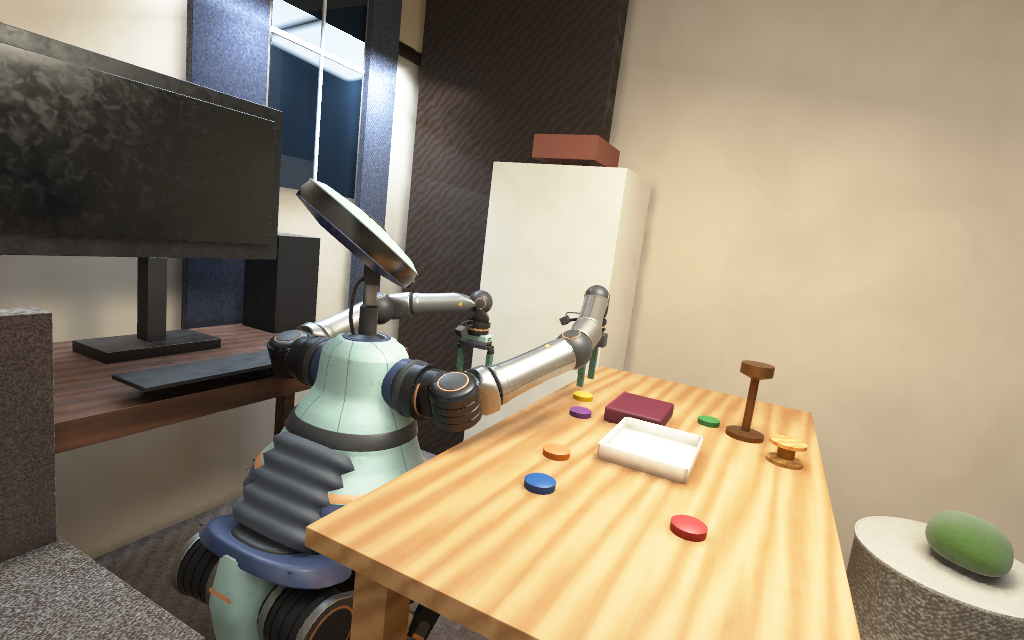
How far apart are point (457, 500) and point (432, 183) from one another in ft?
6.688

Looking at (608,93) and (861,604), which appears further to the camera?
(608,93)

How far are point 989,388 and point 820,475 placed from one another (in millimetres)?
1164

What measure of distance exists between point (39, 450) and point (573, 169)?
165.6 cm

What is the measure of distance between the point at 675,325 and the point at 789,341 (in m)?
0.433

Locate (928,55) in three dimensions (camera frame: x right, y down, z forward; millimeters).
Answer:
(1411, -896, 1776)

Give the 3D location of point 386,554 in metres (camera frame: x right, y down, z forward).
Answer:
(-0.163, 0.305, 0.683)

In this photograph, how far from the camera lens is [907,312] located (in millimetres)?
1864

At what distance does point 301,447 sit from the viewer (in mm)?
1002

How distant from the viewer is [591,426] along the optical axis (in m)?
1.262

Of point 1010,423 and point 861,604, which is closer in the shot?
point 861,604

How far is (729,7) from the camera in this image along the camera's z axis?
2.035 metres

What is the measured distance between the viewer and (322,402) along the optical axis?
1.062 meters

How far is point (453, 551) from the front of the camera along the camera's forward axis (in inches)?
27.81

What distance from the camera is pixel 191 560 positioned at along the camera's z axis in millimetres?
1000

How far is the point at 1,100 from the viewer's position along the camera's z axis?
3.507 ft

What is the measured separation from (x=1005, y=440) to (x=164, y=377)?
251.1 cm

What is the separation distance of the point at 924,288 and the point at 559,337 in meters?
1.506

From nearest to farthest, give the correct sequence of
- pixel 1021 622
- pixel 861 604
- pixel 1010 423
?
pixel 1021 622, pixel 861 604, pixel 1010 423

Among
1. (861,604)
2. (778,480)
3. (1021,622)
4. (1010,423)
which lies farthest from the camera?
(1010,423)

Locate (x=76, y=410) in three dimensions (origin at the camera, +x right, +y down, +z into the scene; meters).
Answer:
(-0.837, 0.174, 1.008)

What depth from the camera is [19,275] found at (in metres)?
1.389

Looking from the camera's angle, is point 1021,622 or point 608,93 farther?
point 608,93
